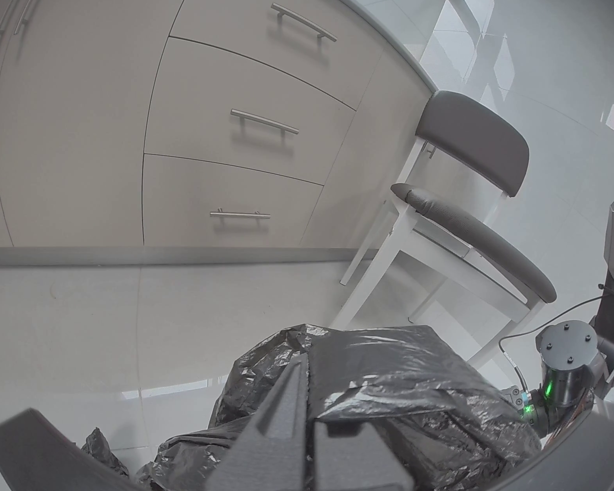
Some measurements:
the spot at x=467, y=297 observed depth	88 centimetres.
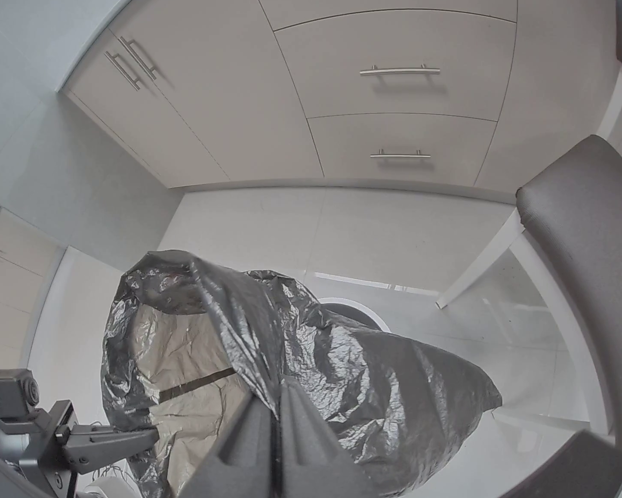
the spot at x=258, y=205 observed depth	89 centimetres.
